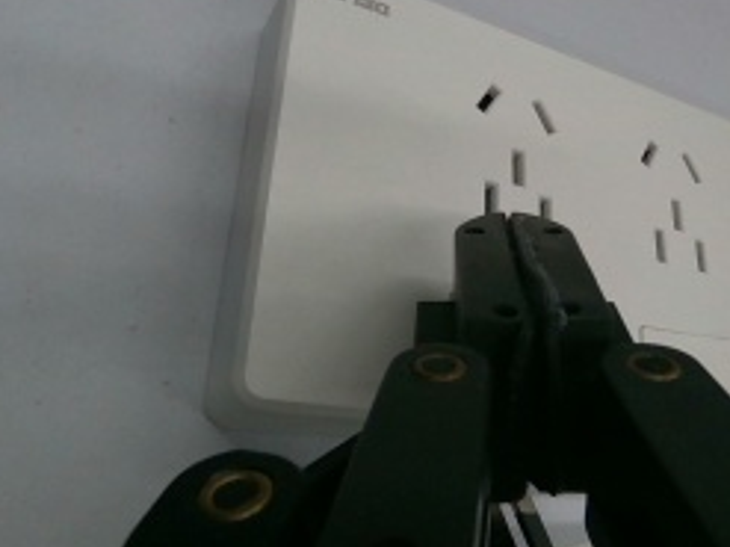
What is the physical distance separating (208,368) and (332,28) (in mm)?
68

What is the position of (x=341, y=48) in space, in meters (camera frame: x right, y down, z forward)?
(-0.004, -0.043, 0.123)

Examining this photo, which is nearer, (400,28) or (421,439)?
(421,439)

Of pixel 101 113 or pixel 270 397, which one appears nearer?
pixel 270 397

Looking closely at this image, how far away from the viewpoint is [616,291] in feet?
0.42

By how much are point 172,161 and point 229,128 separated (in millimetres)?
14

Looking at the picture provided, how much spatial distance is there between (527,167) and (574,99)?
2.6 cm

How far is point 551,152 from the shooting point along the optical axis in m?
0.13

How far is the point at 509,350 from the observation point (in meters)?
0.08

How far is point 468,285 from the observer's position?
0.280ft

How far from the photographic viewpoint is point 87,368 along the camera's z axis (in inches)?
4.63

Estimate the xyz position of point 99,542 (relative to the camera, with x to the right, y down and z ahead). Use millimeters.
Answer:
(-42, 43, 111)

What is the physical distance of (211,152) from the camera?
0.14 metres

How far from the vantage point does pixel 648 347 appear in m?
0.07

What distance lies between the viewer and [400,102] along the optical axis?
0.12m

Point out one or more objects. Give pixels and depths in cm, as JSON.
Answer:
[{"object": "white power strip", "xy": [604, 246], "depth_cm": 13.2}]

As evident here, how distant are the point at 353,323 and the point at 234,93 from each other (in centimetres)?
6.3

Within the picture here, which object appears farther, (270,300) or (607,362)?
(270,300)
